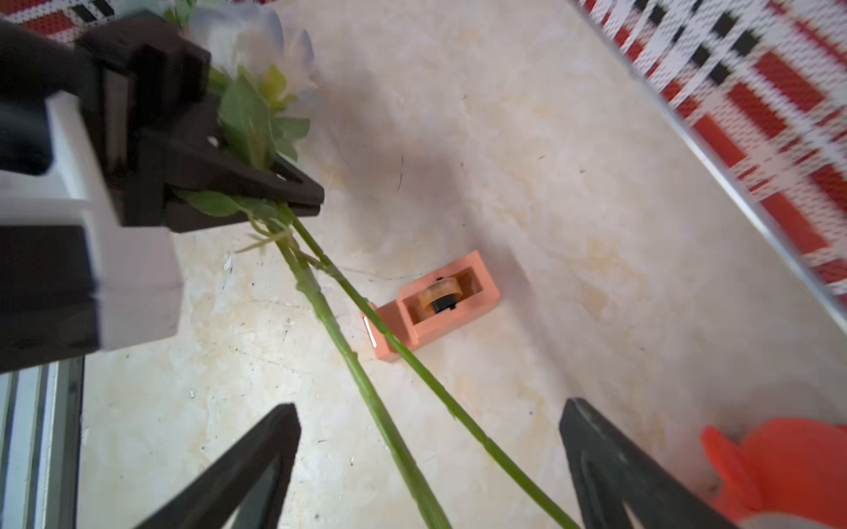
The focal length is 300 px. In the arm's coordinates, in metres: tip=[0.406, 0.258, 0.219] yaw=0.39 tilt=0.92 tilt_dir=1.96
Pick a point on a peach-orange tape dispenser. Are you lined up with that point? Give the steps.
Peach-orange tape dispenser: pixel (454, 294)
Spot straight below the gripper: (425, 421)
Gap right in the picture ≈ 0.022 m
Gap up in the picture ≈ 0.091 m
Picture right, in the arm's axes = (cos(yaw), sin(yaw)) = (cos(0.39), sin(0.39)) = (0.925, 0.380)
Picture up, in the arm's axes = (-sin(yaw), cos(yaw)) = (-0.380, 0.925)
Move = gap right × picture right + gap up × picture up = 0.022 × (0.925, 0.380) + 0.091 × (-0.380, 0.925) = (-0.014, 0.093) m
Target = tip + move = (0.406, 0.258) + (-0.014, 0.093) = (0.392, 0.351) m
Length of the move = √((-0.014)² + 0.093²) = 0.094 m
Lined up (within 0.02 m)? 0.094 ≥ 0.02, so no
